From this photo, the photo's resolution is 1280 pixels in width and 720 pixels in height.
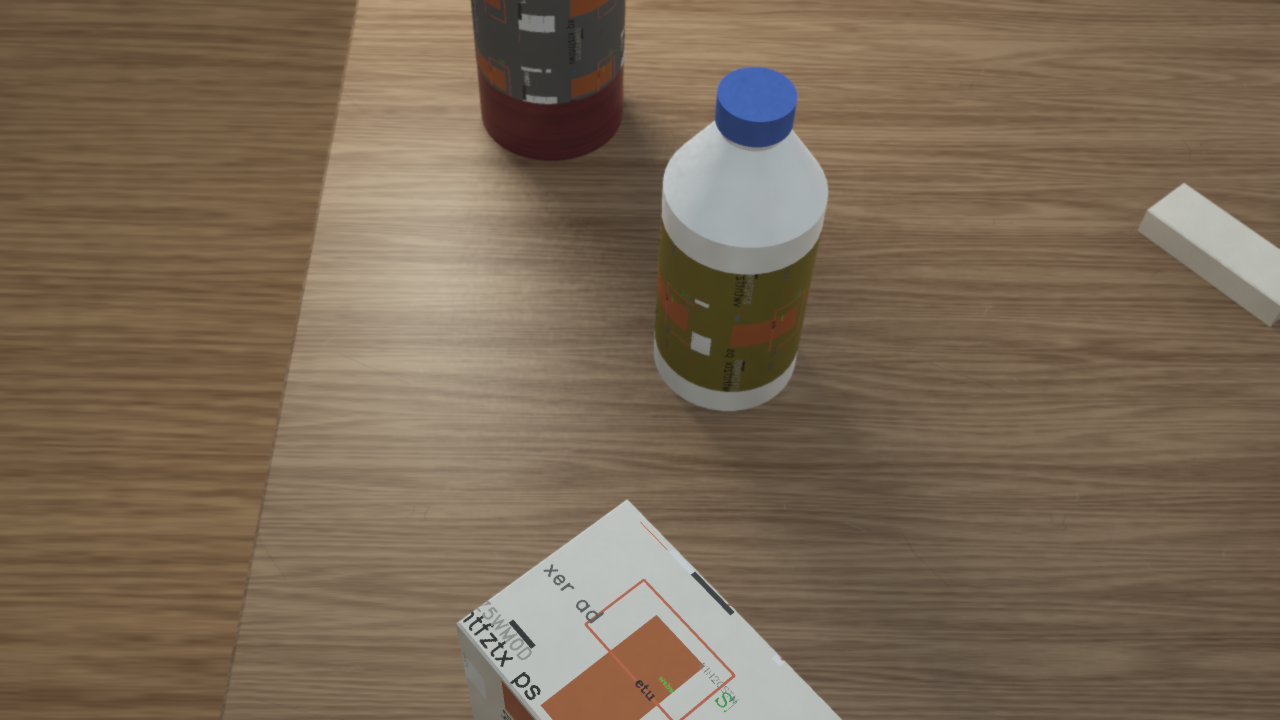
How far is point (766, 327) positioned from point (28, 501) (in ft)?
3.357

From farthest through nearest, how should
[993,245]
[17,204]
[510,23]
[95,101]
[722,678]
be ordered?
[95,101]
[17,204]
[993,245]
[510,23]
[722,678]

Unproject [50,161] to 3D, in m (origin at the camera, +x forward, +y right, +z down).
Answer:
(1.615, -0.701, -0.236)

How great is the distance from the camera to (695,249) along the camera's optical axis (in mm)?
537

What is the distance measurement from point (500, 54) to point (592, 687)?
38.7cm

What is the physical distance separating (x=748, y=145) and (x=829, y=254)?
177 millimetres

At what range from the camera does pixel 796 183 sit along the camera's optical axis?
0.524m

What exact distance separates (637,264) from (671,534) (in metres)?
0.151

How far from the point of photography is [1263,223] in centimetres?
69.3

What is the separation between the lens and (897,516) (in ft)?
1.920

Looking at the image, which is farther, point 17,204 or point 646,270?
point 17,204

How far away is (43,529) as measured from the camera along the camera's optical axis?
1.322 m

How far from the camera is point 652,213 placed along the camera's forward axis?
0.687 metres

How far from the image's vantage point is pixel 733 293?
54.8 cm

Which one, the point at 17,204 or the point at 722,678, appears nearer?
the point at 722,678

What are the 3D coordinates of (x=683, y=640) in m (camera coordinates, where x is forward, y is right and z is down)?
(0.363, 0.012, 0.075)

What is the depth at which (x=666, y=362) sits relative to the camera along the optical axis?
2.007 feet

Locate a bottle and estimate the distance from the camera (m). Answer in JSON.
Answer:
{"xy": [738, 247], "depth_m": 0.526}
